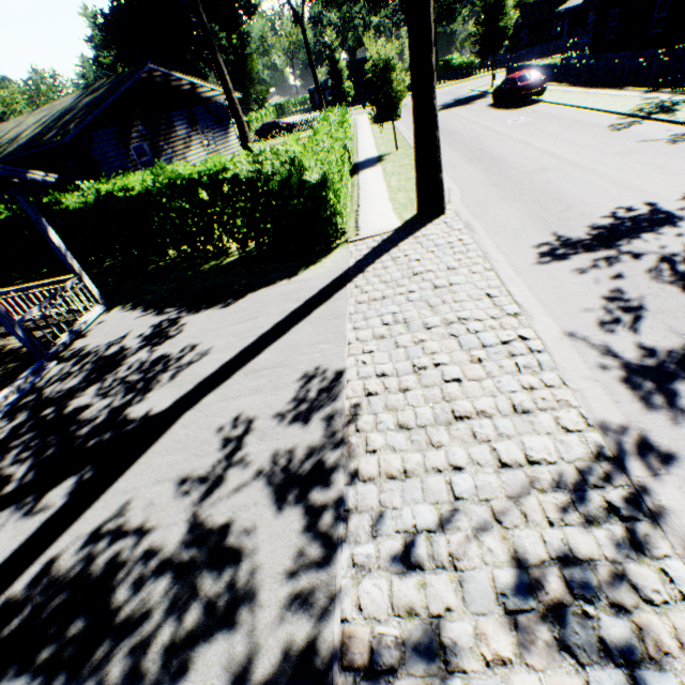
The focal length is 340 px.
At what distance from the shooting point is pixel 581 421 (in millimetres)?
4309

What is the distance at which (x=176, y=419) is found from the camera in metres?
6.00

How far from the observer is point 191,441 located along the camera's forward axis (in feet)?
18.1

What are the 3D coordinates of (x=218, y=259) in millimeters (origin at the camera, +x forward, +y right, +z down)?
(11930, -4306, -2889)

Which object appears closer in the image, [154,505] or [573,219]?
[154,505]

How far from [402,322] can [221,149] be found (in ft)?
74.9

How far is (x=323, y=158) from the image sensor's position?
1032 centimetres

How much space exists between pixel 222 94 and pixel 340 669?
94.2 ft

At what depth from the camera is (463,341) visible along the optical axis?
19.1 feet

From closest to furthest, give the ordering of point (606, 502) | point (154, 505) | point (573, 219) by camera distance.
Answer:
1. point (606, 502)
2. point (154, 505)
3. point (573, 219)

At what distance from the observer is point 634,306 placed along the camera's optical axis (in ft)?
18.8

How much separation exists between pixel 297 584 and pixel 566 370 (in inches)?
178

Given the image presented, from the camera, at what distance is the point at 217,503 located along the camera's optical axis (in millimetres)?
4535

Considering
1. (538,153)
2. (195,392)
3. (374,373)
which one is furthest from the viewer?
(538,153)

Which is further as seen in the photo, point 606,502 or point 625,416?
point 625,416

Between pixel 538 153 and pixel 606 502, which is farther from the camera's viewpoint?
pixel 538 153

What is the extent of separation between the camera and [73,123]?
1606 cm

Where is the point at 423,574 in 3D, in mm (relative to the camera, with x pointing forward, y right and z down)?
(3387, 799, 2291)

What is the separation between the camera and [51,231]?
918 centimetres

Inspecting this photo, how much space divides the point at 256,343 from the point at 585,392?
5842 mm

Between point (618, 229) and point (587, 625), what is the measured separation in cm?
811

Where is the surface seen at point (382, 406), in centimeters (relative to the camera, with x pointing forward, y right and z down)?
(520, 61, 97)

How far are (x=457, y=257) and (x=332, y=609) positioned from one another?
739 cm
